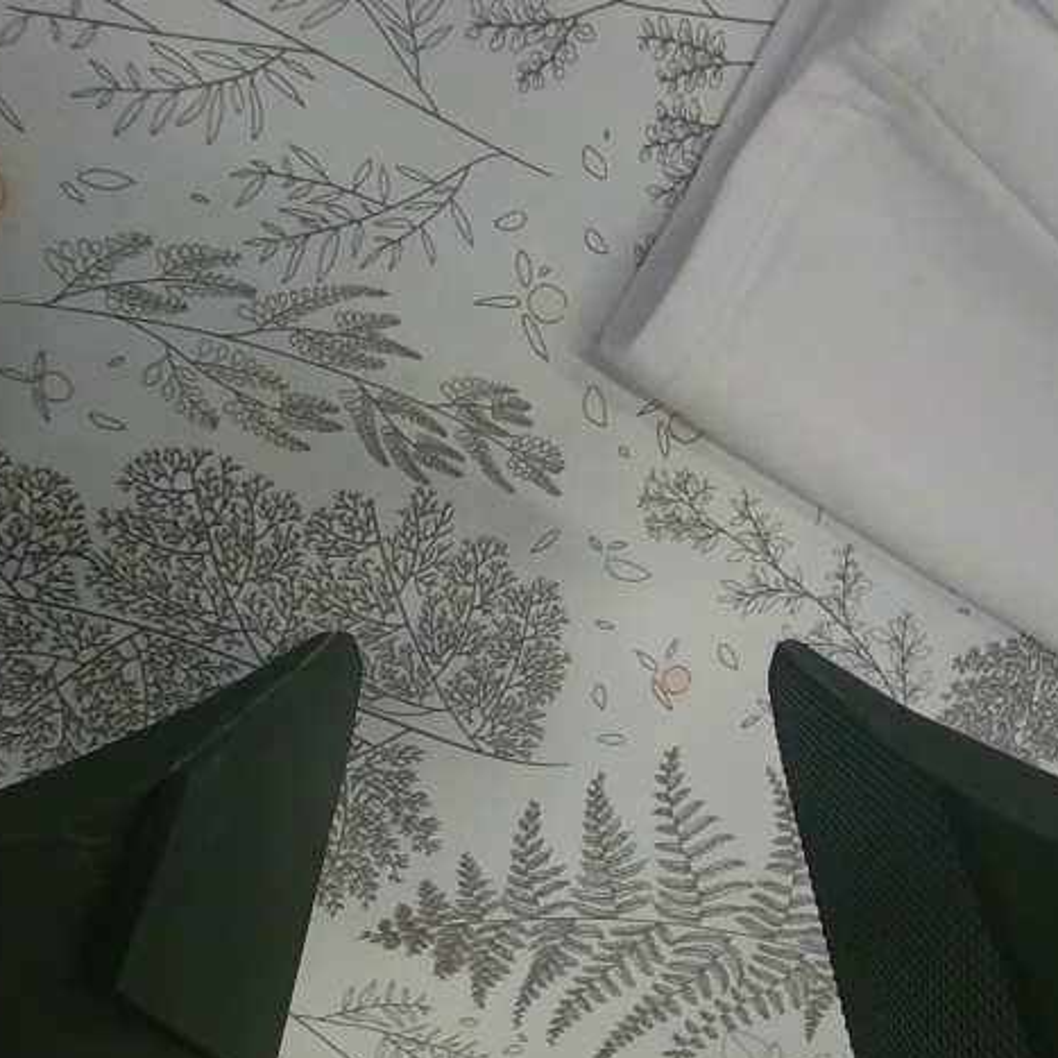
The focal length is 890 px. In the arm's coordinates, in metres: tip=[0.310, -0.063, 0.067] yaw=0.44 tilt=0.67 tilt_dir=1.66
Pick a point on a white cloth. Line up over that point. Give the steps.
White cloth: pixel (982, 295)
Going straight down, the gripper lands at: (497, 574)
Gap right in the image ≈ 0.114 m
Gap up in the image ≈ 0.060 m
Image right, in the arm's axes = (cos(yaw), sin(yaw)) = (cos(0.44), sin(0.44)) = (0.905, 0.426)
Image up, in the arm's axes = (-sin(yaw), cos(yaw)) = (-0.426, 0.905)
Move = gap right × image right + gap up × image up = 0.114 × (0.905, 0.426) + 0.060 × (-0.426, 0.905) = (0.078, 0.103) m
Goal = tip + move = (0.310, -0.063) + (0.078, 0.103) = (0.388, 0.040) m
Distance to move = √(0.078² + 0.103²) = 0.129 m
Already lined up (within 0.02 m)? 0.129 ≥ 0.02, so no
